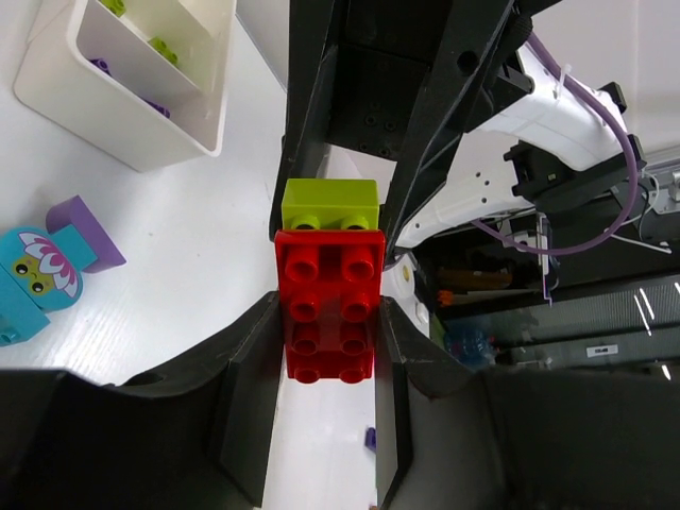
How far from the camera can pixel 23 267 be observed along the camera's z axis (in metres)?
0.273

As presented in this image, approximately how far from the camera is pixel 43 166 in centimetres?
33.0

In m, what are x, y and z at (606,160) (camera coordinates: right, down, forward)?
(0.268, -0.099, 0.417)

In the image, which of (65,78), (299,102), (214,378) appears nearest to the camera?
(214,378)

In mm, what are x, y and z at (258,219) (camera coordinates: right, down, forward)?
(-112, -54, 577)

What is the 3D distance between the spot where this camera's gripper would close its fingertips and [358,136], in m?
0.097

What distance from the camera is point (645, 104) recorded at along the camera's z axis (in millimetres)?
726

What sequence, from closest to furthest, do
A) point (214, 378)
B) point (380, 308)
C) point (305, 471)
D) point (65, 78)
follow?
1. point (214, 378)
2. point (380, 308)
3. point (65, 78)
4. point (305, 471)

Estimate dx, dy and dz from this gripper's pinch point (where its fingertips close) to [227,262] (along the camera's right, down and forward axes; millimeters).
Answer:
(-128, -12, 351)

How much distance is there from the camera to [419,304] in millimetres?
1127

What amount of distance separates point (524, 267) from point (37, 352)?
439.3 centimetres

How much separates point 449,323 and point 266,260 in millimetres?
3979

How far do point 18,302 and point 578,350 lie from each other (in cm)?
475.5

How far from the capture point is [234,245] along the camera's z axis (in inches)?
20.36

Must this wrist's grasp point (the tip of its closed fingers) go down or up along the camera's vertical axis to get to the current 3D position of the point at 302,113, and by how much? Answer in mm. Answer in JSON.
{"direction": "up", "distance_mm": 71}

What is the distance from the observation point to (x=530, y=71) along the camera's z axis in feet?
1.034

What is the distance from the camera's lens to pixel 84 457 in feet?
0.138

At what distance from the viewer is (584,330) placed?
4105 millimetres

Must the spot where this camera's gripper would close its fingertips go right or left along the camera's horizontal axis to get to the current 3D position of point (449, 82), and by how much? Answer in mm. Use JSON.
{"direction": "right", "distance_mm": 45}

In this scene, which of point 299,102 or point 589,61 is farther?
point 589,61

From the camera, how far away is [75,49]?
0.898 ft

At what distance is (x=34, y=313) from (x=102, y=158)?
6.61 inches

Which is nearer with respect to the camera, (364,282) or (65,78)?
(364,282)

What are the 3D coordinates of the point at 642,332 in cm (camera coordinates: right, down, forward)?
(292.6, 70.9, 399.5)

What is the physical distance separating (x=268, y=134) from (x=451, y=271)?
404.5cm

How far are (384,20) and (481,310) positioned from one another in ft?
14.251
